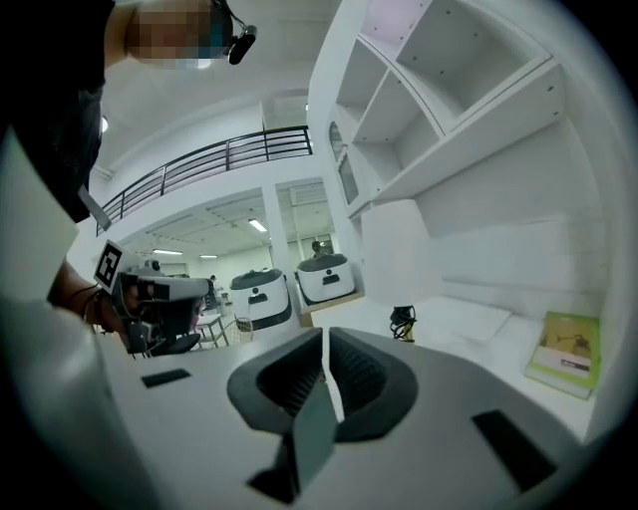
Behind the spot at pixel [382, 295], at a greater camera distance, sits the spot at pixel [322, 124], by 142.6 centimetres.
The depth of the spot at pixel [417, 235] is 22.3 centimetres.
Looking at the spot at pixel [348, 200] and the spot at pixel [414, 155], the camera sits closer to the spot at pixel [414, 155].
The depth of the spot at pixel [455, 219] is 47.5 centimetres.
